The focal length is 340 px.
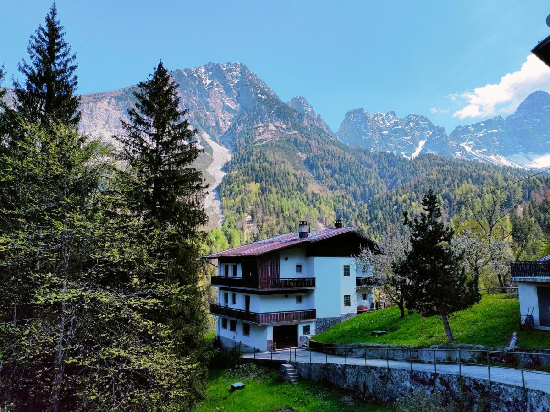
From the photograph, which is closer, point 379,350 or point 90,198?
point 90,198

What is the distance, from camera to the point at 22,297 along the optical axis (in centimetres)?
1246

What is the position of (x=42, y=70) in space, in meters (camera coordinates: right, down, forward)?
(-11.69, -6.82, 17.19)

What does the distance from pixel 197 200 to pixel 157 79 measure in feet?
24.1

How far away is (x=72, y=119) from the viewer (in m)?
17.1

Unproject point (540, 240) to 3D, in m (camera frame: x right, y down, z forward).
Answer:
(40.71, 5.30, 52.31)

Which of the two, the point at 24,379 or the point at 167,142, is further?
the point at 167,142

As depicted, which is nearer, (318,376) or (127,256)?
(127,256)

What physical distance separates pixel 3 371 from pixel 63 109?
11747mm

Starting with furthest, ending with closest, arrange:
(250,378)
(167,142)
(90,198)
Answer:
1. (250,378)
2. (167,142)
3. (90,198)

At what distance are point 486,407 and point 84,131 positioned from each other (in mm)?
21197

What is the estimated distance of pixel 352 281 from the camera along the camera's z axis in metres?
38.6

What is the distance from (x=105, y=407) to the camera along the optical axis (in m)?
13.2

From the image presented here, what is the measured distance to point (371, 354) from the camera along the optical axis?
2514 centimetres

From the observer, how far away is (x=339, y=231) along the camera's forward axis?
3797 centimetres

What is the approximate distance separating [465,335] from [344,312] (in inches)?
621

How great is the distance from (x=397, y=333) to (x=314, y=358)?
7028 millimetres

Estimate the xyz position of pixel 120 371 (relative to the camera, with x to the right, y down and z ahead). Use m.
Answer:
(-6.20, 6.66, 13.72)

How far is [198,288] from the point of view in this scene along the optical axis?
18.4 m

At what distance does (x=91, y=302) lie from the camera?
13195mm

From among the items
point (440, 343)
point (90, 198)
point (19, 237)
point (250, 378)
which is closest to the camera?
point (19, 237)

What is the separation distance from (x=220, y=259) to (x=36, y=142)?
28.9 meters

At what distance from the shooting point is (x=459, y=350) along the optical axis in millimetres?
15117
